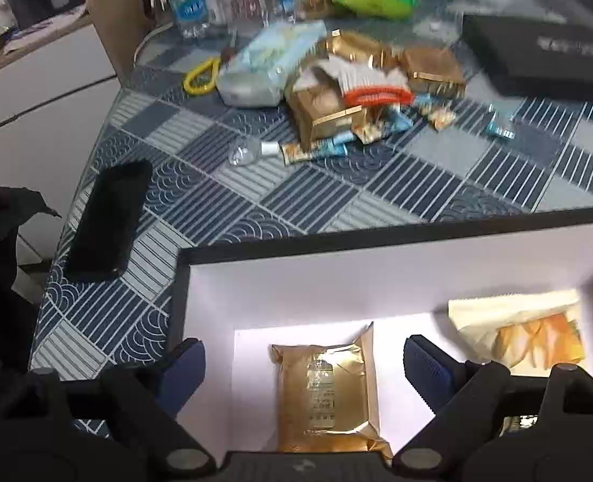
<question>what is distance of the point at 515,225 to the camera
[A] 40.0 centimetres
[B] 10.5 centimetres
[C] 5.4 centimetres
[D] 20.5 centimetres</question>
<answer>D</answer>
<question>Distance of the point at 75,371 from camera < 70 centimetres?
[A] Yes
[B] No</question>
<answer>A</answer>
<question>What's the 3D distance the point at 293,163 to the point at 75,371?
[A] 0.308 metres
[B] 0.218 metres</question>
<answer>A</answer>
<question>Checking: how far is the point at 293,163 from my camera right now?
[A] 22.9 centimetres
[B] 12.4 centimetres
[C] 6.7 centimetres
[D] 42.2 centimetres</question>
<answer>D</answer>
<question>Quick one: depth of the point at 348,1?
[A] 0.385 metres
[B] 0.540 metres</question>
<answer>B</answer>
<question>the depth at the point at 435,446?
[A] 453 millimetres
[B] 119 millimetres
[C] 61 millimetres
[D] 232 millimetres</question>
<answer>C</answer>
